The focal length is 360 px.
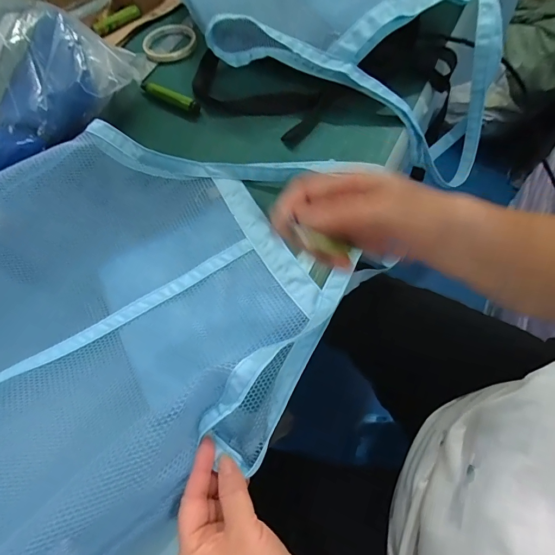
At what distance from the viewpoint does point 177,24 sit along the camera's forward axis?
618 millimetres

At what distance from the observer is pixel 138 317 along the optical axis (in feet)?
1.261

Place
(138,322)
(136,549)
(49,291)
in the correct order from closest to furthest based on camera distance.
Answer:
(136,549), (138,322), (49,291)

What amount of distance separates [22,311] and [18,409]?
121mm

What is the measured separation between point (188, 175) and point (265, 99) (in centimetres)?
16.4

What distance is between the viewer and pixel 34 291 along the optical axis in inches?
16.74

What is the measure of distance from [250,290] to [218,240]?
0.083 m

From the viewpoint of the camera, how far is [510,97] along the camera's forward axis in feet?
3.748

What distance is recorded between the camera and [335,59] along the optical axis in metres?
0.465

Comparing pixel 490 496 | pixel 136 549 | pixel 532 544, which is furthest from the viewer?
pixel 136 549

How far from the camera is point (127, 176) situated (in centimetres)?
45.1

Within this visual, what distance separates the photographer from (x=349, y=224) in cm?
24.6

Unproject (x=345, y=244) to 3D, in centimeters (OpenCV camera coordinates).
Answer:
(4.8, -2.4, 25.6)

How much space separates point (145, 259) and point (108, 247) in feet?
0.167

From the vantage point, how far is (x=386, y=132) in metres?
0.483

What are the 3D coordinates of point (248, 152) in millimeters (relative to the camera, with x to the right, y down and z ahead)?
(-39, -172, 500)

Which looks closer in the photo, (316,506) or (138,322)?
(138,322)

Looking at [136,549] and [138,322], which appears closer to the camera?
[136,549]

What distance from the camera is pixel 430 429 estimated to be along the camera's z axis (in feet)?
1.359

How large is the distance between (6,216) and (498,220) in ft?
1.684

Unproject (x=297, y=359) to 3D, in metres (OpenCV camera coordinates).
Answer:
(0.018, 0.074, 0.329)

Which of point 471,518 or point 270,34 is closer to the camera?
point 471,518

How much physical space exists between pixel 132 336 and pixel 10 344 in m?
0.145
